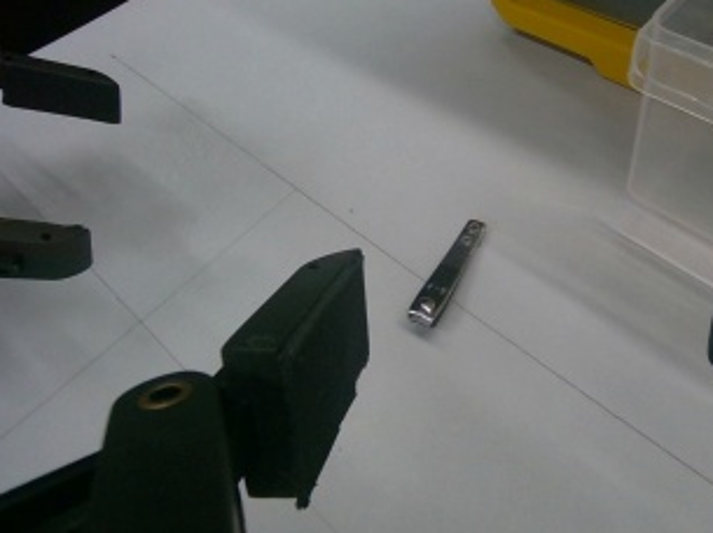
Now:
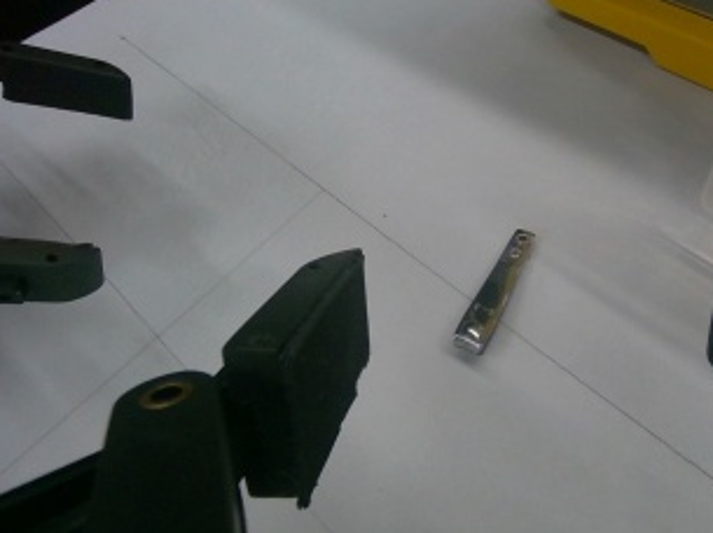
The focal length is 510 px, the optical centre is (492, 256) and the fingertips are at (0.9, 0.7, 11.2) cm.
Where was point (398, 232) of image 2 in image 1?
[362, 224]
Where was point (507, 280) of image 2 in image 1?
[461, 264]
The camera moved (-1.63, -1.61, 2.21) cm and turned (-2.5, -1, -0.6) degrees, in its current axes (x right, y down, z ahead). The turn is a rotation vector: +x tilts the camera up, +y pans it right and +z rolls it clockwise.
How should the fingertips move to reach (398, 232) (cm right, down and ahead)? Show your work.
Same point in image 1: (362, 224)
Lens distortion: small
With the camera's turn undone = (362, 224) rotated by (2.5, 1, 0.6) degrees = (371, 200)
Disparity in y = 200 − 232 = -32 px
Pixels from centre = 200 − 256 = -56 px
Depth = (focal length × move down − pixels from centre × move ahead) ÷ disparity = (510 × (-1.61) − (-56) × 2.21) ÷ (-32) = (-821.1 − (-123.76)) ÷ (-32) = -697.34 ÷ (-32) = 21.8 cm
Right of the camera = (x − centre x) × depth ÷ focal length = (398 − 492) × 21.8 ÷ 510 = -4.0 cm
Down from the camera = (y − centre y) × depth ÷ focal length = (232 − 256) × 21.8 ÷ 510 = -1.0 cm
From the fingertips = (right, down, depth) − fingertips = (-4.0, -1.0, 21.8) − (0.9, 0.7, 11.2) = (-4.9, -1.7, 10.6) cm
Is that point where the fingertips would close? no
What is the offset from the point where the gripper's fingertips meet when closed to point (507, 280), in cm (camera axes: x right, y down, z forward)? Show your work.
Same point in image 1: (461, 264)
Lens distortion: small
With the camera's turn undone = (461, 264) rotated by (2.5, 1, 0.6) degrees = (470, 241)
Disparity in y = 241 − 280 = -39 px
Pixels from centre = 241 − 256 = -15 px
Depth = (focal length × move down − pixels from centre × move ahead) ÷ disparity = (510 × (-1.61) − (-15) × 2.21) ÷ (-39) = (-821.1 − (-33.15)) ÷ (-39) = -787.95 ÷ (-39) = 20.2 cm
Right of the camera = (x − centre x) × depth ÷ focal length = (507 − 492) × 20.2 ÷ 510 = 0.6 cm
Down from the camera = (y − centre y) × depth ÷ focal length = (280 − 256) × 20.2 ÷ 510 = 1.0 cm
From the fingertips = (right, down, depth) − fingertips = (0.6, 1.0, 20.2) − (0.9, 0.7, 11.2) = (-0.3, 0.3, 9.0) cm
Is that point where the fingertips would close? no
